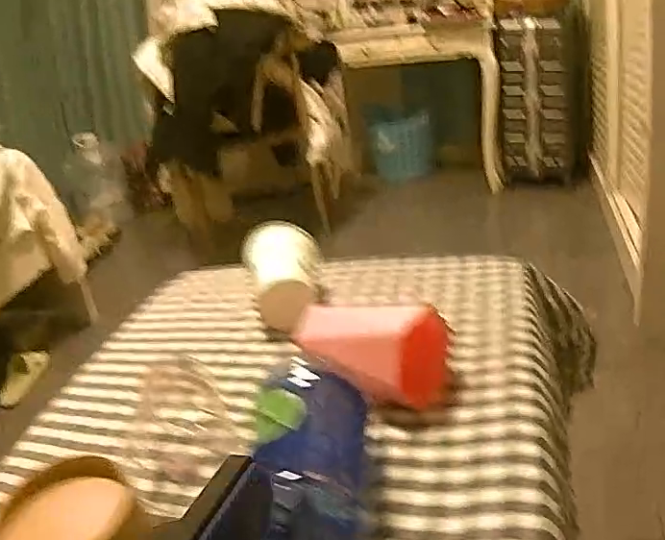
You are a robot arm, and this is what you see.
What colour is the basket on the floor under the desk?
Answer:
The basket is light blue.
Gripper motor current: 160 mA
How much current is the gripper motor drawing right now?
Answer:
It's drawing 160 mA.
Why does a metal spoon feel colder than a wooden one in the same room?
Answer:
Metal conducts heat away from your hand faster than wood does.
How far is the point @ (314, 474) from me, looking through this camera?
Answer:
roughly 251 mm
Give me the depth of the spot at (376, 119).
Answer:
roughly 2587 mm
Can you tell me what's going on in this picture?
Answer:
A table with a black and white checkered cloth holds several cups and containers, in a room with a clothes-covered chair, a light-coloured desk and a blue basket behind it.
